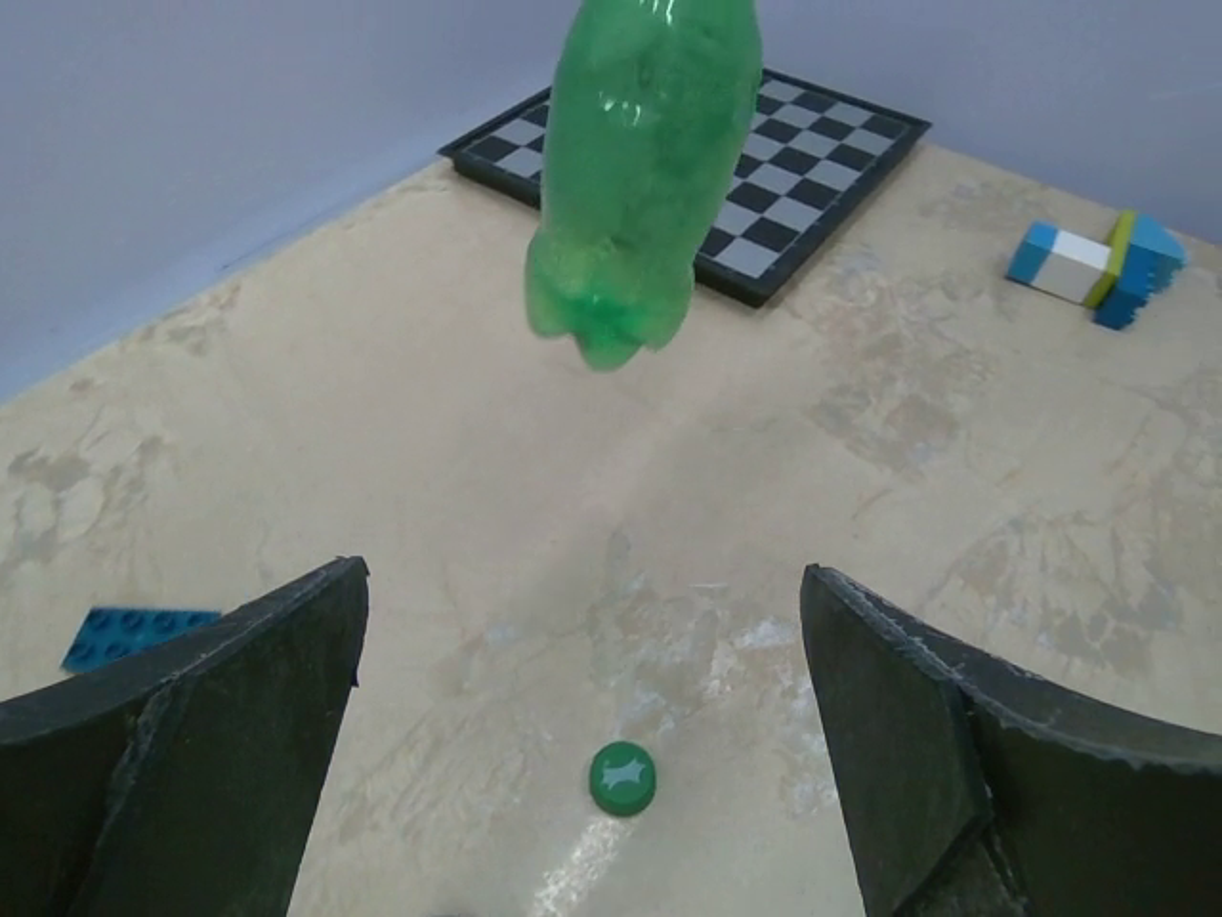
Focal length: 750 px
1. If each object's y is its pixel distance from the top edge of the image, which is nearer zero, the blue-and-white block at (1058, 262) or the green cap at (621, 768)?
The blue-and-white block
2. If the green bottle at (655, 86) were pushed toward the right edge of the photo, would it get horizontally farther from the blue-and-white block at (1058, 262)?
No
3. With x increasing to the right across the image, is the x-coordinate of the green cap at (621, 768) less than that of the blue-and-white block at (1058, 262)?
Yes
4. If y coordinates were measured upward from the bottom edge of the photo, which of the green cap at (621, 768) or the green bottle at (655, 86) would have the larger y?
The green bottle
5. If a depth cutoff kept only the closer of the green bottle at (655, 86) and the green cap at (621, 768), would the green bottle at (655, 86) be cut out?
No
